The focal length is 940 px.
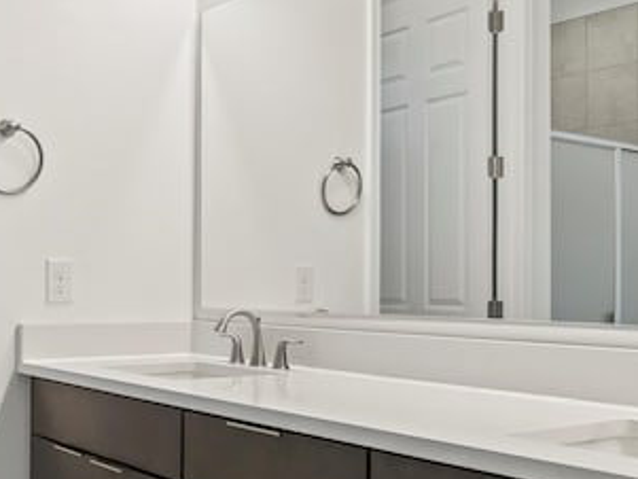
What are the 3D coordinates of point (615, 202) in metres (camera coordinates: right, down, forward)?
(0.53, -0.07, 1.76)

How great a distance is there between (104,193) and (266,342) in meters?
0.59

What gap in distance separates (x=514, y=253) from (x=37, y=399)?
1.20 meters

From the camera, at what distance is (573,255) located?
6.00 ft

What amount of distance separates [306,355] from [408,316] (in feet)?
1.11

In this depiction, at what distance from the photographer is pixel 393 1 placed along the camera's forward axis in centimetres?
223

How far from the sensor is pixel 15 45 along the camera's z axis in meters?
2.34

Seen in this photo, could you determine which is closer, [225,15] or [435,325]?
[435,325]

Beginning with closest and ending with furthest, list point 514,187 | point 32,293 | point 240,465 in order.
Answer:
point 240,465 < point 514,187 < point 32,293

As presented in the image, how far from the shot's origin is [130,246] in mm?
2554

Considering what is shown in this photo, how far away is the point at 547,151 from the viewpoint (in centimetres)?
188

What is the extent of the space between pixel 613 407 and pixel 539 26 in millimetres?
756

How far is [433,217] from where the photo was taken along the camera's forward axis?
2115mm

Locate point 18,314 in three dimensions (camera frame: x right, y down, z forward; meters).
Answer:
(-0.76, 0.19, 2.32)

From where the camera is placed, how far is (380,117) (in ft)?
7.37

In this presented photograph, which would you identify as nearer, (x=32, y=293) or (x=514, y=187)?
(x=514, y=187)

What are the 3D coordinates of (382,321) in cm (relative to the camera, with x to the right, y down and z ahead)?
(15, 19, 219)

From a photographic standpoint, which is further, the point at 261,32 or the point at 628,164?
the point at 261,32

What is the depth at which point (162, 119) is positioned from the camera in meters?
2.64

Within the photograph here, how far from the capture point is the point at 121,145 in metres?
2.55

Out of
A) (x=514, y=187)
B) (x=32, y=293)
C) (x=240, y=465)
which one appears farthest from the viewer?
(x=32, y=293)

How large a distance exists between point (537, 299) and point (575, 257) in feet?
0.38

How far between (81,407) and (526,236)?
1034 millimetres
